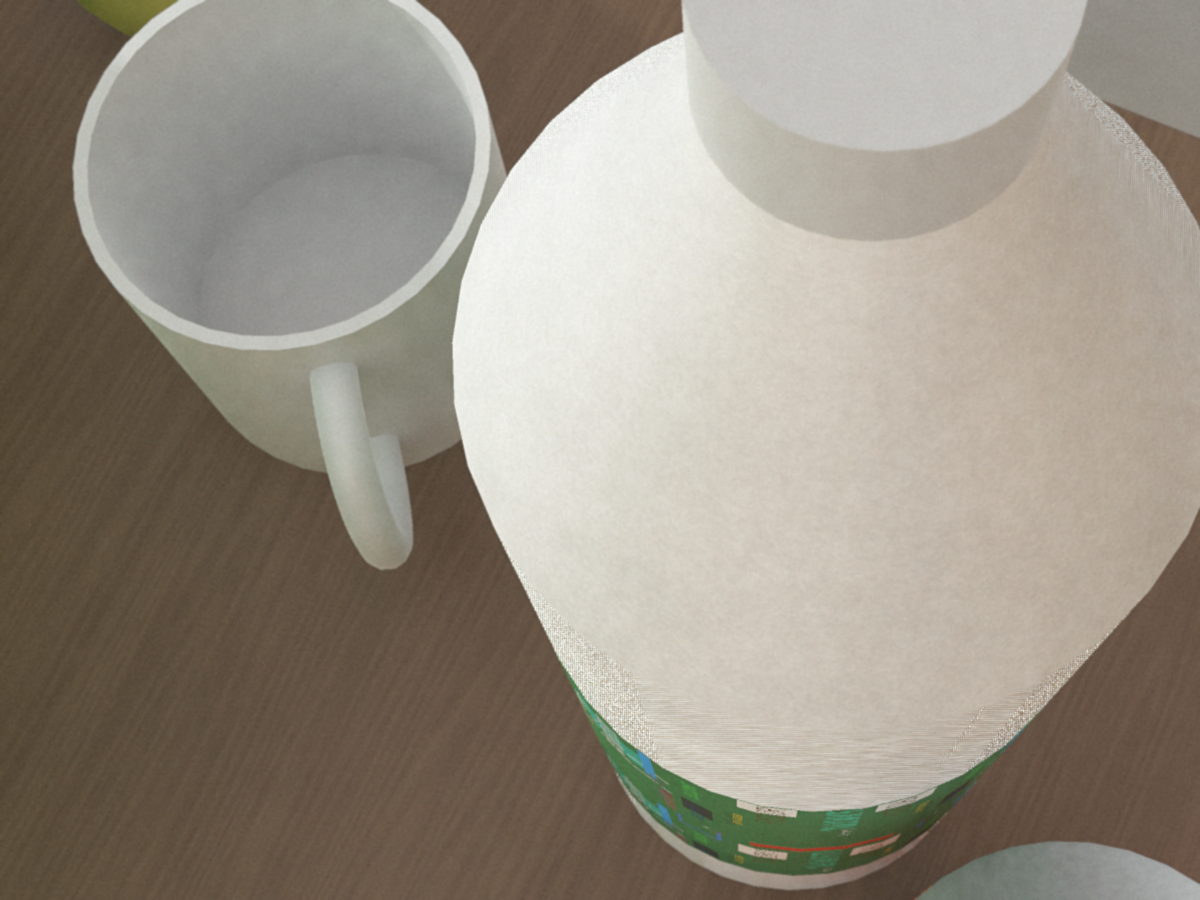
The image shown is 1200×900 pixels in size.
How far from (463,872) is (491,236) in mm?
247

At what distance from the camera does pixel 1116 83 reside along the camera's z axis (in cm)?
60.7

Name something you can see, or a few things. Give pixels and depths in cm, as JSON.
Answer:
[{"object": "mug", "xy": [300, 226], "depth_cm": 47.4}]

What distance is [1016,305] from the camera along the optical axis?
6.41 inches

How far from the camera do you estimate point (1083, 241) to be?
0.551 ft

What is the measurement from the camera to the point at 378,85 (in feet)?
1.449

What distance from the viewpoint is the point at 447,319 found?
1.303ft

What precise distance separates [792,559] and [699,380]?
0.073 feet

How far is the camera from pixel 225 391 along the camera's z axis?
0.411 meters

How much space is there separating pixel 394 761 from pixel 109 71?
6.63 inches

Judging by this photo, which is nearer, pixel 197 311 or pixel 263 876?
pixel 263 876

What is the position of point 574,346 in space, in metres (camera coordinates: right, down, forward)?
(-0.003, -0.010, 0.184)

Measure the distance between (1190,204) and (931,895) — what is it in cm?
23.8

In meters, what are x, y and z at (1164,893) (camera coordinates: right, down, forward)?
(0.084, 0.066, 0.277)

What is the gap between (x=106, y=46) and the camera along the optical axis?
19.65 inches

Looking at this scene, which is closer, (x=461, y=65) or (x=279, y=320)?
(x=461, y=65)

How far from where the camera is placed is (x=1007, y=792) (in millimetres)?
423

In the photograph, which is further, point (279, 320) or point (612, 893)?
point (279, 320)
